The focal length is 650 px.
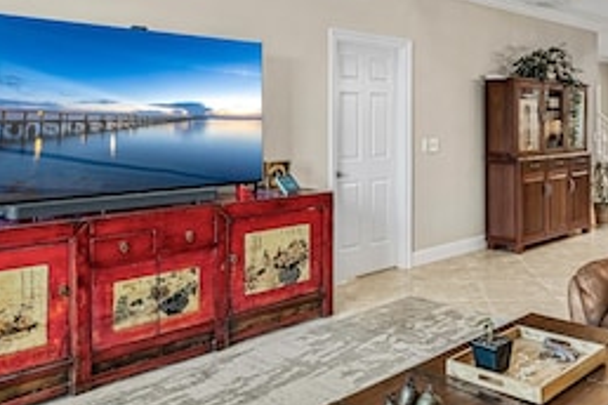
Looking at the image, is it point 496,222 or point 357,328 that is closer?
point 357,328

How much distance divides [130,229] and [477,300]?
253cm

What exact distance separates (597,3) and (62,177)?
426 centimetres

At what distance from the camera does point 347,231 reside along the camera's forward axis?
5.57m

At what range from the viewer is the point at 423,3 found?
5653mm

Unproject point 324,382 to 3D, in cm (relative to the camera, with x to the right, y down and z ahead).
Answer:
(14, 91, 352)

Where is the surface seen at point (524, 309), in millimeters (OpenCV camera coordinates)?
(1586, 763, 4520)

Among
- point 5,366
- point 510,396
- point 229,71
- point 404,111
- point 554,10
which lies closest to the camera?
point 510,396

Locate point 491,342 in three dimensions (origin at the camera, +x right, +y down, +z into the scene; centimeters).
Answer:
(64, 47, 217)

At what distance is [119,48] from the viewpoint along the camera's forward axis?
12.3 ft

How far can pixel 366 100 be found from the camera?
5522mm

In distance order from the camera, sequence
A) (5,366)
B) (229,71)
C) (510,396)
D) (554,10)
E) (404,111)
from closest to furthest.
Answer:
(510,396), (5,366), (229,71), (404,111), (554,10)

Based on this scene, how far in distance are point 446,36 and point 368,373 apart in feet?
11.6

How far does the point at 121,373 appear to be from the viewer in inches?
146

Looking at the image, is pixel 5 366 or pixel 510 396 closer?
pixel 510 396

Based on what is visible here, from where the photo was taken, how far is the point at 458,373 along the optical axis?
222 centimetres

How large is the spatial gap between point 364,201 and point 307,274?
1.38 metres

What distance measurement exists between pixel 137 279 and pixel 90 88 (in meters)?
1.04

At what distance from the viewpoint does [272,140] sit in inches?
190

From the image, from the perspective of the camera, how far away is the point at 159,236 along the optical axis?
3755mm

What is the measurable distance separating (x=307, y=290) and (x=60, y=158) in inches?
67.7

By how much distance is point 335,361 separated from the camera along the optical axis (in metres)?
3.80
